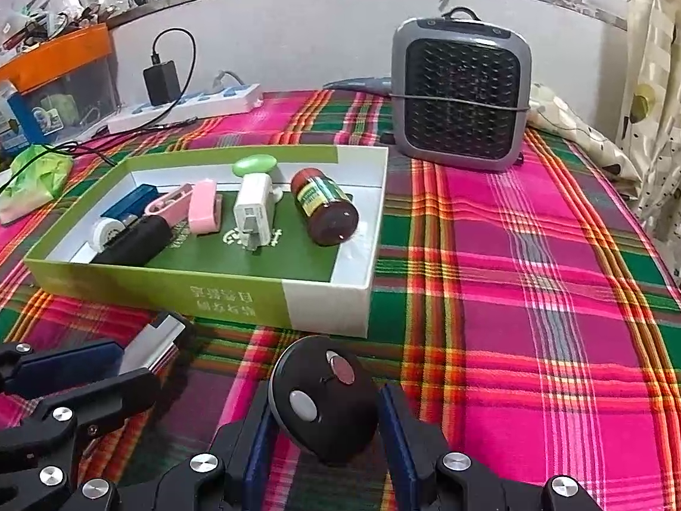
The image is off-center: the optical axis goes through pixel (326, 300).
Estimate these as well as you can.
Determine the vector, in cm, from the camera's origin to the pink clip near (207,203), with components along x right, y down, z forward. -8.1, -6.7, 23.6
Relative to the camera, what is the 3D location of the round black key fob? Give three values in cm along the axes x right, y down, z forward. -0.1, 2.9, 10.9
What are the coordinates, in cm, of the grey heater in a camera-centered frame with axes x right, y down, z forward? 10.4, -17.7, 23.3
